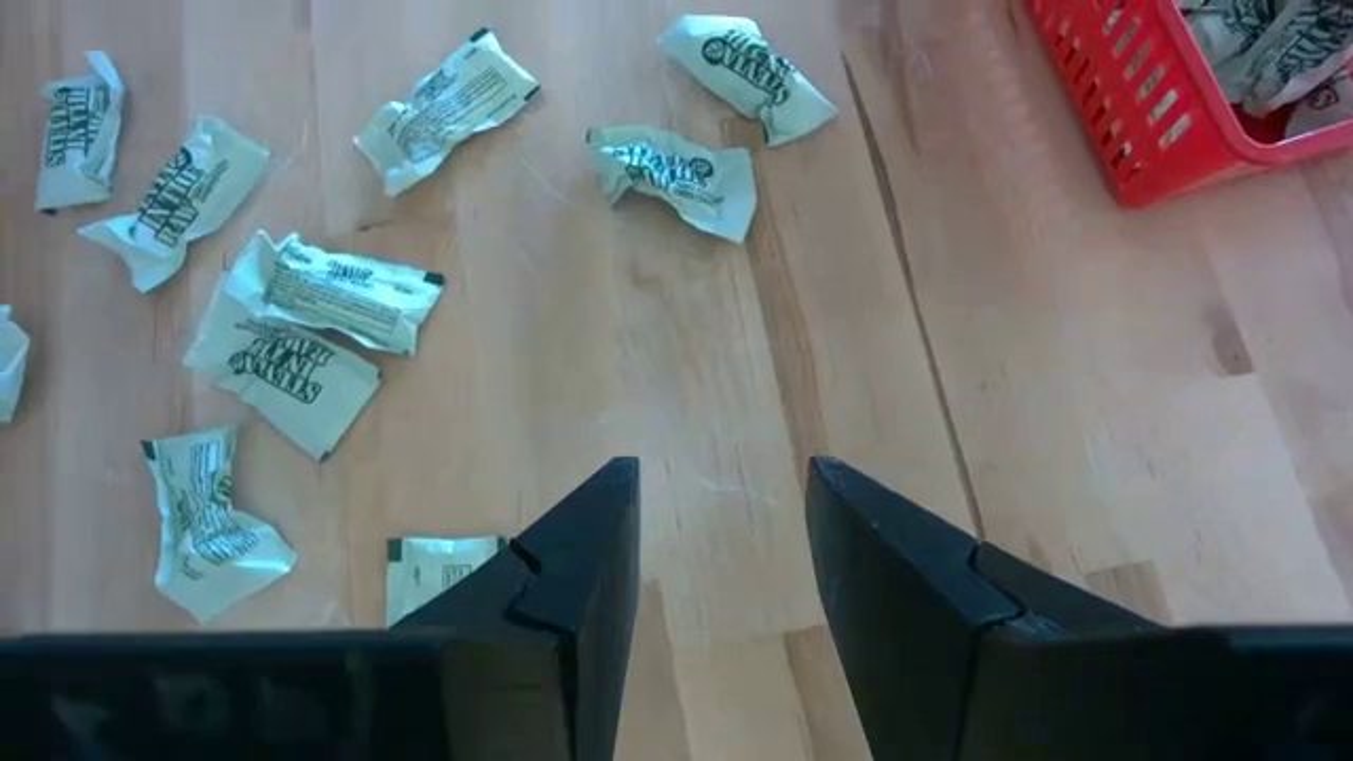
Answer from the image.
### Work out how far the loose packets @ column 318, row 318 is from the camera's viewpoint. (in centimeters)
20.2

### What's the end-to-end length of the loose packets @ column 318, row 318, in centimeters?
5.5

